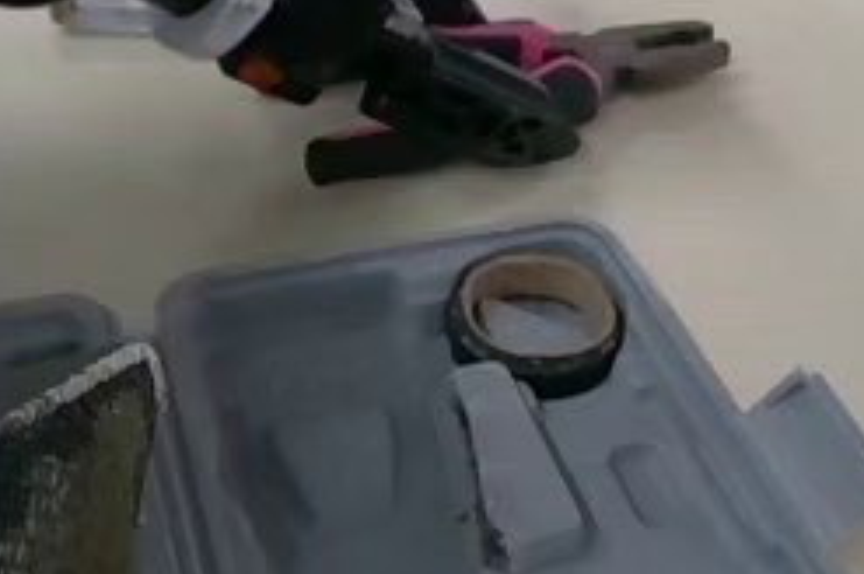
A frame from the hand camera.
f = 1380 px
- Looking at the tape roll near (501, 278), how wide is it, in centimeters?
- approximately 4 centimeters
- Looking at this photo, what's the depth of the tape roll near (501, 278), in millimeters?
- approximately 353 millimeters
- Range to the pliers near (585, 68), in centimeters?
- approximately 44 centimeters
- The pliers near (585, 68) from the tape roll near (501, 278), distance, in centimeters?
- approximately 11 centimeters
